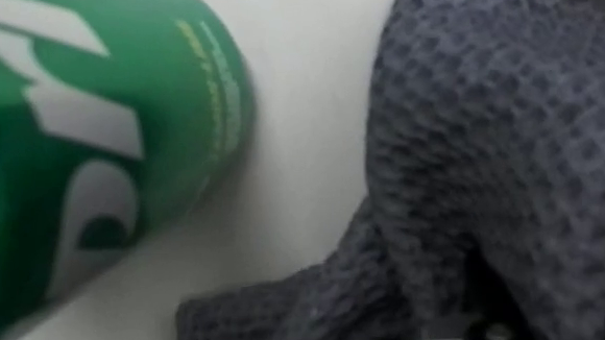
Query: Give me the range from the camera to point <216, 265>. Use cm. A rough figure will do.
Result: 19
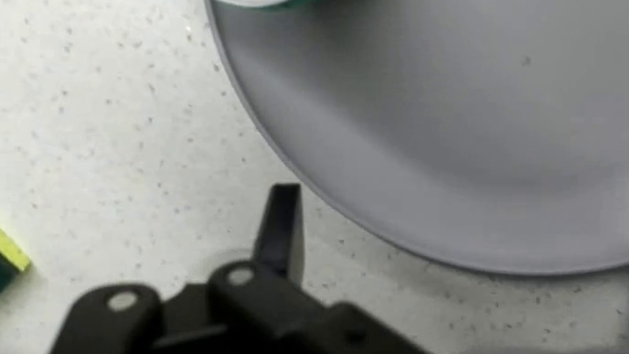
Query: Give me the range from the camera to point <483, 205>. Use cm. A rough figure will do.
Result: 29
